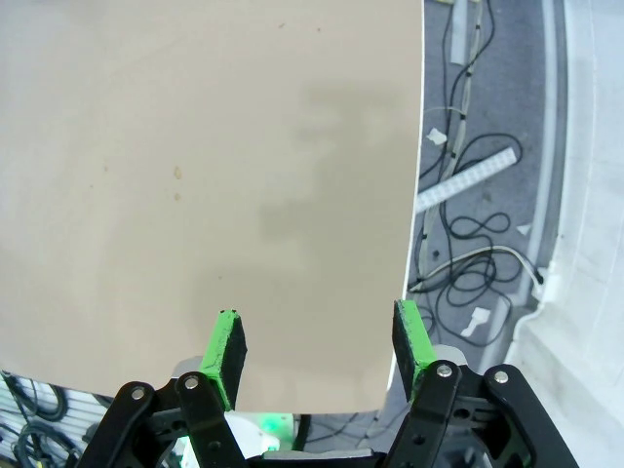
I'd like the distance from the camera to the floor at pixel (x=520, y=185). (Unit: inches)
49.3 inches
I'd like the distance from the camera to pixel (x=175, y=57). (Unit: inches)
10.8 inches
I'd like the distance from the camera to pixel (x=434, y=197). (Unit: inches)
49.5 inches
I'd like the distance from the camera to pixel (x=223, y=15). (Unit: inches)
10.5 inches
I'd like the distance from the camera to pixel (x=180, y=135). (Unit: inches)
11.7 inches
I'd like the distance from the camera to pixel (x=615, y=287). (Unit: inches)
32.8 inches
